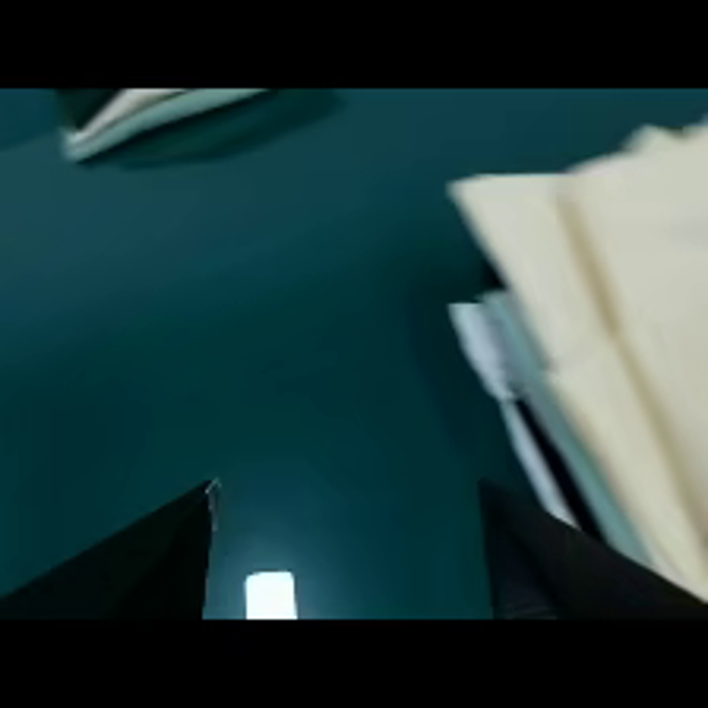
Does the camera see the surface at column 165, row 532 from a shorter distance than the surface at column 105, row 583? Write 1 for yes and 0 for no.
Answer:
0
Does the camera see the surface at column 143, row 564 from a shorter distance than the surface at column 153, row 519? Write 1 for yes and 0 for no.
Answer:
1
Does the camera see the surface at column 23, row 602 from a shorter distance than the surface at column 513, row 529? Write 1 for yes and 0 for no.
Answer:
1
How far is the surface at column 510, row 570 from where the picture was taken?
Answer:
About 15.5 cm.
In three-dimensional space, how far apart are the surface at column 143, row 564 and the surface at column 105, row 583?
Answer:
About 0.9 cm.
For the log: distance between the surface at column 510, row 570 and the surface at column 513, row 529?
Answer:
About 1.1 cm.
